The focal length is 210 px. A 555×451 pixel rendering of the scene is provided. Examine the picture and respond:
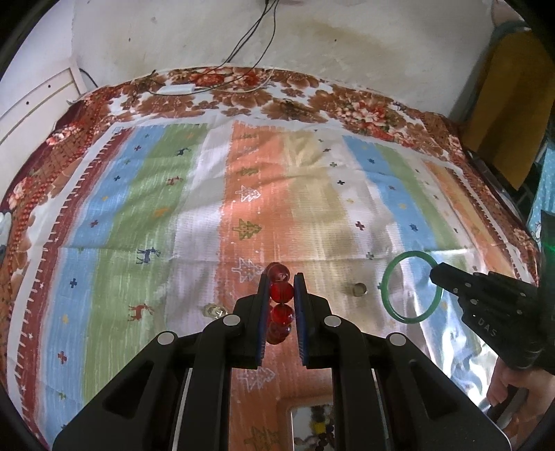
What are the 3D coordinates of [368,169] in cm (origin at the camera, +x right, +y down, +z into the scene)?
(21.9, -14.8, 48.7)

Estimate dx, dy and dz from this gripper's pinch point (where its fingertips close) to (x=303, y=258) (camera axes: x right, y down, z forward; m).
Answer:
(0.032, 0.007, 0.171)

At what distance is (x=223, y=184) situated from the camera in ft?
1.199

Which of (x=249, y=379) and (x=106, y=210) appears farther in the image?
(x=106, y=210)

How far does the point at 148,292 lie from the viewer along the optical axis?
22.4 cm

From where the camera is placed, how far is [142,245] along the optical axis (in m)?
0.260

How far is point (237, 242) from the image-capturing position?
0.984 feet

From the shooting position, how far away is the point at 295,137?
0.508 m

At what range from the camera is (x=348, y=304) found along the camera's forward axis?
26.6cm

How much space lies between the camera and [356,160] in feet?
1.648

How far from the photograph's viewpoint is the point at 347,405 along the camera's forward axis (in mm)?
37

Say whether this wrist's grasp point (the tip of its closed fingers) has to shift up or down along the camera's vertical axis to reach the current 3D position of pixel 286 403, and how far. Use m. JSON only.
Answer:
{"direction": "down", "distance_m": 0.158}

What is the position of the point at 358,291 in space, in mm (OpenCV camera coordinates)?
(109, 89, 280)

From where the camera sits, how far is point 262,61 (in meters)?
0.680

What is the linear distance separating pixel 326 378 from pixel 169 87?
0.934 m

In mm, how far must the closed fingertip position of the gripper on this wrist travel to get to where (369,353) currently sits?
78

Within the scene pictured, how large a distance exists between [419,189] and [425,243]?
0.208 meters

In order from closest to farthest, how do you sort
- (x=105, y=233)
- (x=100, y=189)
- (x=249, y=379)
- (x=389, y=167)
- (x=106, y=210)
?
(x=249, y=379)
(x=105, y=233)
(x=106, y=210)
(x=100, y=189)
(x=389, y=167)

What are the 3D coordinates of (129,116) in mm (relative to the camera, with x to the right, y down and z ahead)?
(-479, -355, 478)

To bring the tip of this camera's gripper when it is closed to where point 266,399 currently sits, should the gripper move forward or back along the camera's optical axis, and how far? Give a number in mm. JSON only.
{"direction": "forward", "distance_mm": 47}

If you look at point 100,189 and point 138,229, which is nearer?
point 138,229

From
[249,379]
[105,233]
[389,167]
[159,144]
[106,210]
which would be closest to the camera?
[249,379]

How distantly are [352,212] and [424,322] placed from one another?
234mm

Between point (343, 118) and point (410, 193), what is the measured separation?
36.9 centimetres

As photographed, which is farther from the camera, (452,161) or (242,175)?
(452,161)

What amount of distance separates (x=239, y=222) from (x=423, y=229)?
37.6 cm

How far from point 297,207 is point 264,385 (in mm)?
275
